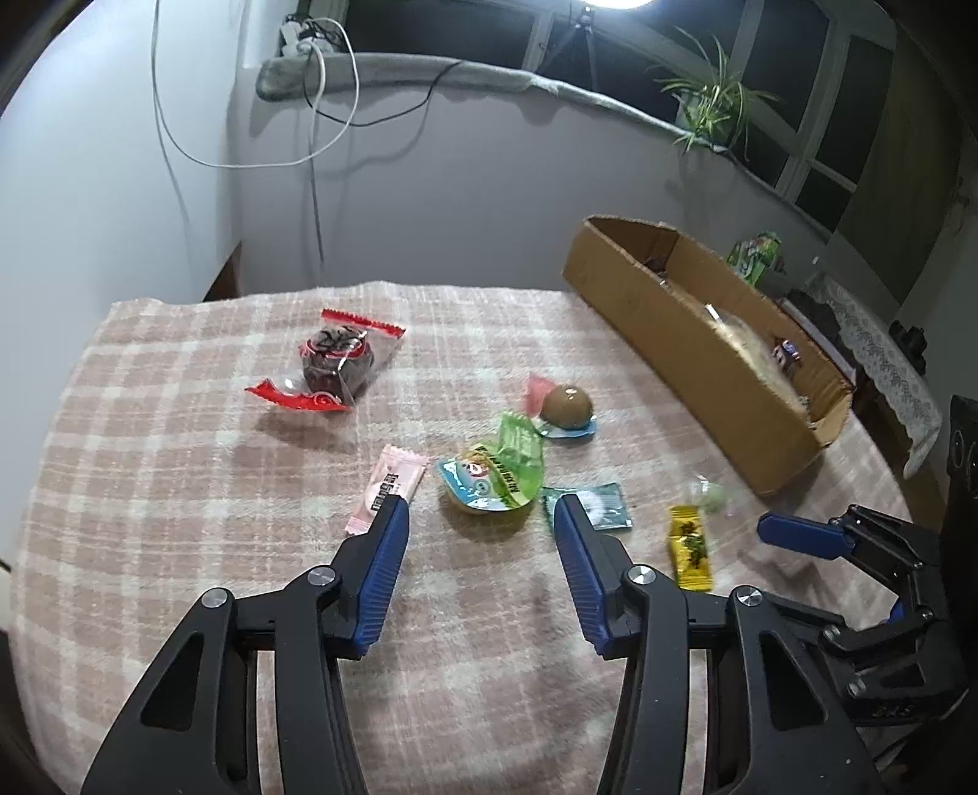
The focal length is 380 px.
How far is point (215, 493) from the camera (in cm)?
13.4
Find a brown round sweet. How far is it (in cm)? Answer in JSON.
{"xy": [568, 410], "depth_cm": 19.4}
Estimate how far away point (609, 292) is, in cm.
26.8
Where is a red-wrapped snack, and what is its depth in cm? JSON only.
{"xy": [344, 354], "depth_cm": 16.9}
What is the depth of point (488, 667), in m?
0.116
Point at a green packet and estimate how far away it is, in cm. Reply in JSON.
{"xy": [497, 476], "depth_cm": 15.3}
